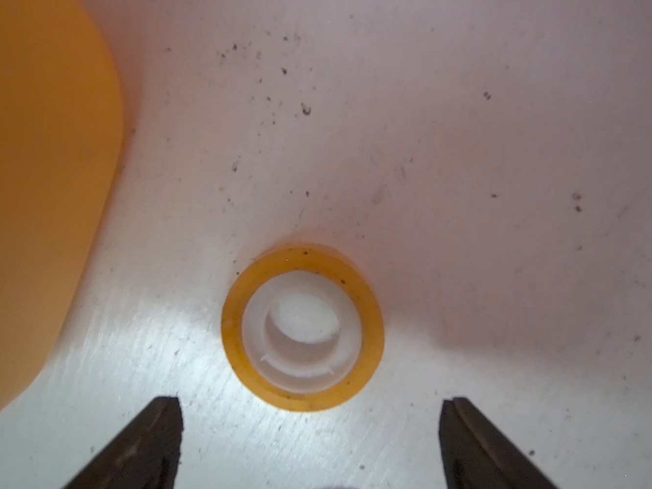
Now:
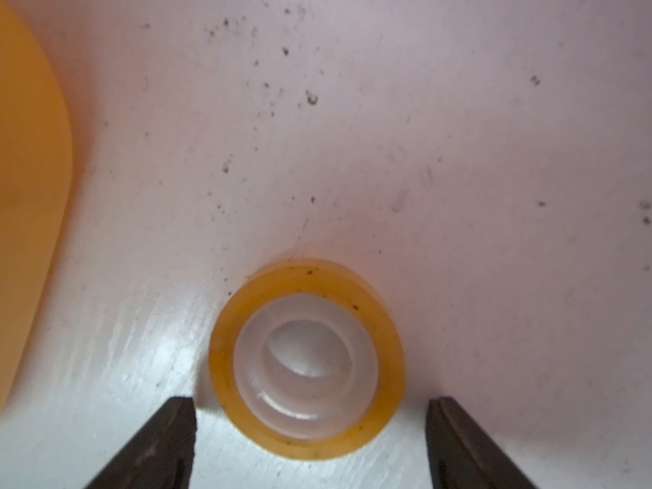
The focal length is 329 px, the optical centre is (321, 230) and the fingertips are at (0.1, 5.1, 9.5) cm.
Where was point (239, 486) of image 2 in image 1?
[246, 439]
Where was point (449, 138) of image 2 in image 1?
[418, 142]
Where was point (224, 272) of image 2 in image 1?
[233, 254]
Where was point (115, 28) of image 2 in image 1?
[143, 51]
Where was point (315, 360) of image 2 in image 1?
[310, 327]
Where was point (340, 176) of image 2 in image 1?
[329, 174]
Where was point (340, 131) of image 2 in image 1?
[329, 137]
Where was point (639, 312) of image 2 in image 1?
[574, 284]
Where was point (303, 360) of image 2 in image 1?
[299, 328]
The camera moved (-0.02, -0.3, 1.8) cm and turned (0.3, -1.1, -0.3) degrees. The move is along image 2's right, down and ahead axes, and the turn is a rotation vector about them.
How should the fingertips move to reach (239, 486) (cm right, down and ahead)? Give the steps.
In image 1: (246, 439)
Lens distortion: small
With the camera's turn undone = (246, 439) rotated by (-0.3, 1.1, 0.3) degrees = (251, 440)
Parallax in y = 440 − 486 = -46 px
Pixels from centre = 440 − 230 = 210 px
Depth = (focal length × move down − pixels from centre × move ahead) / parallax = (329 × (-0.3) − 210 × 1.8) / (-46) = (-98.7 − 378) / (-46) = -476.7 / (-46) = 10.4 cm
Right of the camera ≈ -2.6 cm
Down from the camera ≈ 7.6 cm
Offset = (right, down, depth) − fingertips = (-2.6, 7.6, 10.4) − (0.1, 5.1, 9.5) = (-2.7, 2.5, 0.9) cm
Between the fingers? no
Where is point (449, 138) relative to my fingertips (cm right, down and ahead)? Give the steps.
In image 1: (418, 142)
Lens distortion: small
With the camera's turn undone = (418, 142) rotated by (-0.3, 1.1, 0.3) degrees = (425, 144)
Parallax in x = 425 − 449 = -24 px
Pixels from centre = 425 − 321 = 104 px
Depth = (focal length × move right − pixels from centre × move ahead) / parallax = (329 × (-0.02) − 104 × 1.8) / (-24) = (-6.58 − 187.2) / (-24) = -193.78 / (-24) = 8.1 cm
Right of the camera ≈ 3.2 cm
Down from the camera ≈ -2.1 cm
Offset = (right, down, depth) − fingertips = (3.2, -2.1, 8.1) − (0.1, 5.1, 9.5) = (3.1, -7.2, -1.4) cm
Between the fingers? no
